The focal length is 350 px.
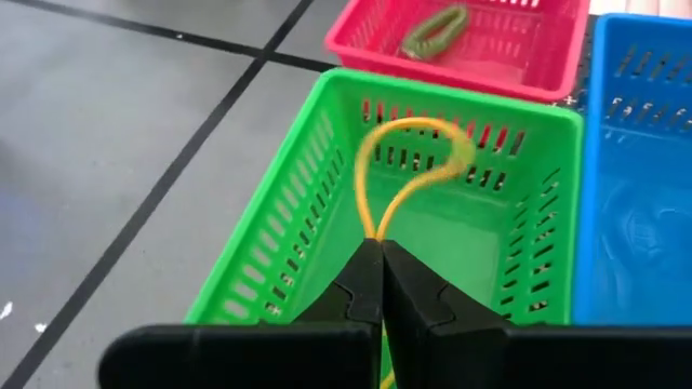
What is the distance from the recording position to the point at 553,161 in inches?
5.59

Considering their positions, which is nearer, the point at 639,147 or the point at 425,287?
the point at 425,287

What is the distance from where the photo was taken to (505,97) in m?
0.144

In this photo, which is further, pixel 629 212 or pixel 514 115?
pixel 629 212

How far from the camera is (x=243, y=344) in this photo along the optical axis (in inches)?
1.36

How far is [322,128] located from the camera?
16.2cm

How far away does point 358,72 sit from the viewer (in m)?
0.159

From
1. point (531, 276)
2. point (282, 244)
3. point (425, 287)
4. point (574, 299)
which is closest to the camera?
point (425, 287)

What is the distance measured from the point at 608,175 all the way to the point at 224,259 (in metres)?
0.190

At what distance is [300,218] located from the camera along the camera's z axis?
0.524ft

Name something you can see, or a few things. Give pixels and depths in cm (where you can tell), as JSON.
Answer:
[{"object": "yellow rubber band", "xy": [416, 136]}, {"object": "red basket", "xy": [488, 49], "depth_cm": 23.9}, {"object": "blue basket", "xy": [639, 162], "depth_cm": 18.0}, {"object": "green basket", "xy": [323, 216], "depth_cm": 17.9}]

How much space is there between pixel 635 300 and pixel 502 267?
0.056m

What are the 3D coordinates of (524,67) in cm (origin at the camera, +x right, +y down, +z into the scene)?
(11.5, -8.5, 22.7)

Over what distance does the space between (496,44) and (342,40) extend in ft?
0.409

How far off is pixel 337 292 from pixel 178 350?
0.131ft

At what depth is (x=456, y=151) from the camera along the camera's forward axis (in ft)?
0.542

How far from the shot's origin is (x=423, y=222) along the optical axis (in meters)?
0.181

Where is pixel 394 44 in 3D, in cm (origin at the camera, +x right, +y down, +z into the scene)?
(3.1, -10.5, 24.0)
